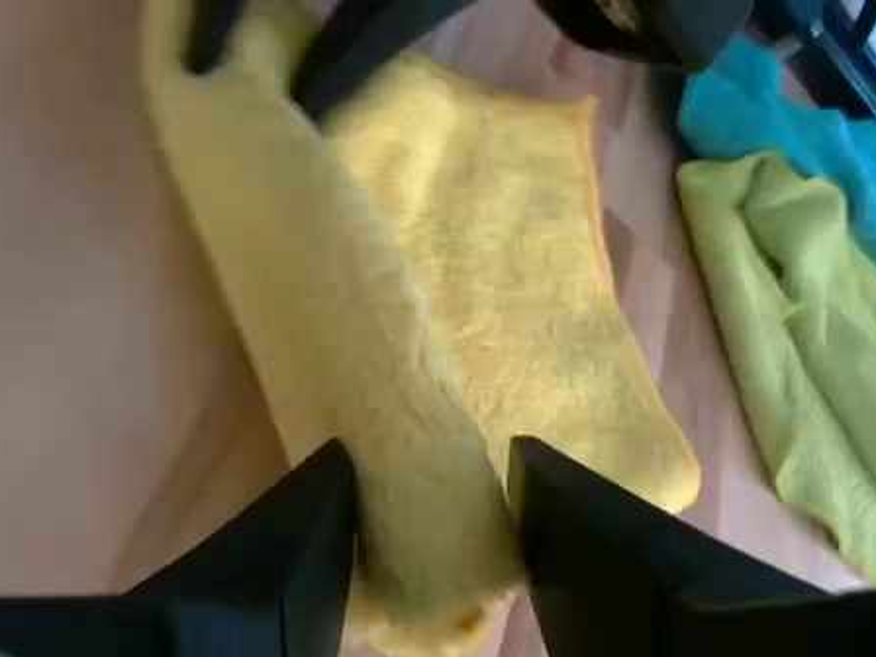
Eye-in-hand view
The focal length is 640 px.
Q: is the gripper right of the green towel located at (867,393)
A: nope
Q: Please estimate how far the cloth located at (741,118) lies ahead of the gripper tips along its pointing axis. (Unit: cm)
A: ~17.5 centimeters
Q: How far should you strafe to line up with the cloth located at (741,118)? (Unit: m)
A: right by 0.136 meters
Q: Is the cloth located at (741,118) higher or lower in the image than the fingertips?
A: higher
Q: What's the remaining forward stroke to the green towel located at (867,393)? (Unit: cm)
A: ~14.7 centimeters
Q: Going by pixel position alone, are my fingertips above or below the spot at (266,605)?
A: above
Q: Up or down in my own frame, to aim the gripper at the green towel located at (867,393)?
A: down
